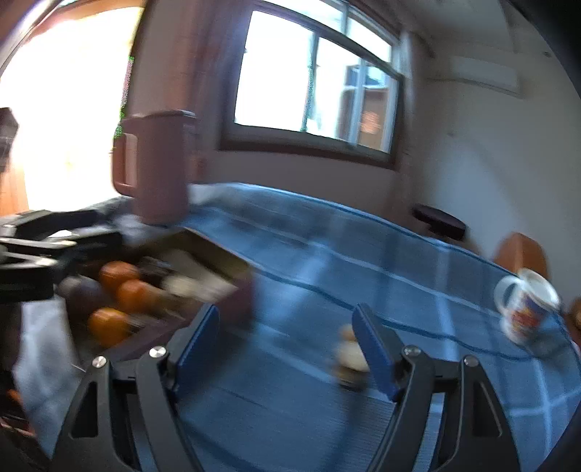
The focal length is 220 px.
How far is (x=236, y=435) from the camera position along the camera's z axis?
113 mm

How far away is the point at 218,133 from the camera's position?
1049 millimetres

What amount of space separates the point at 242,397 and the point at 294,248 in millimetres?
253

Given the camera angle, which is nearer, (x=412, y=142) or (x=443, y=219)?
(x=443, y=219)

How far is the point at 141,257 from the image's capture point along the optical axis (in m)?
0.247

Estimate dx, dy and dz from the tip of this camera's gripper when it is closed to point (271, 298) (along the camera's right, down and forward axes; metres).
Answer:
(-0.015, 0.022, 0.126)

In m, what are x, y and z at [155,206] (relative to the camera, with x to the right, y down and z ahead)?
(-0.255, -0.084, 0.385)

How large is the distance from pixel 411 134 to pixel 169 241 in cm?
249.0

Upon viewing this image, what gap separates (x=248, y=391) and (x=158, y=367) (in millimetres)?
112

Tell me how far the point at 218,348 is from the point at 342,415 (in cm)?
12.3

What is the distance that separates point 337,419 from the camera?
13.1cm

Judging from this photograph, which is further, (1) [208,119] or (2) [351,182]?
(2) [351,182]

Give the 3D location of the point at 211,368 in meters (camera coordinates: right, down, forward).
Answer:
(-0.061, 0.102, 0.162)

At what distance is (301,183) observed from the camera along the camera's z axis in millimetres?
1520

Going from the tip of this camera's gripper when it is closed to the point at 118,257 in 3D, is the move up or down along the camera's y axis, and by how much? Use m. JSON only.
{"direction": "up", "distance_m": 0.026}

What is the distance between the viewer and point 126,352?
11.0cm

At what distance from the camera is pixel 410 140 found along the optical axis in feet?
6.156

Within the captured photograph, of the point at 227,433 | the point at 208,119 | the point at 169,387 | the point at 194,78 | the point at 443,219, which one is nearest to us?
the point at 169,387

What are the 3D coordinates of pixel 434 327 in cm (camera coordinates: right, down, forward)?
(19.5, 10.2, 22.5)

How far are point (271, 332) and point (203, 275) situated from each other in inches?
4.87

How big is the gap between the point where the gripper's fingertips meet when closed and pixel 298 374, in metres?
0.082

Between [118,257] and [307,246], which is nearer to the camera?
[118,257]

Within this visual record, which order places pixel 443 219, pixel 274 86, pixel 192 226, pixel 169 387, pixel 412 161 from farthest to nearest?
pixel 412 161 > pixel 443 219 > pixel 274 86 > pixel 192 226 > pixel 169 387

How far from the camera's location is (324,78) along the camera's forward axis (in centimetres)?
130.6

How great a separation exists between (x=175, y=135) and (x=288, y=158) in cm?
111.0

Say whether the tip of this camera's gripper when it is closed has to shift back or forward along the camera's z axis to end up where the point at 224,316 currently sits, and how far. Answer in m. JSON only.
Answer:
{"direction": "forward", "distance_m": 0.062}

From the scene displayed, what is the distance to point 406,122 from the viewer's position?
178.8cm
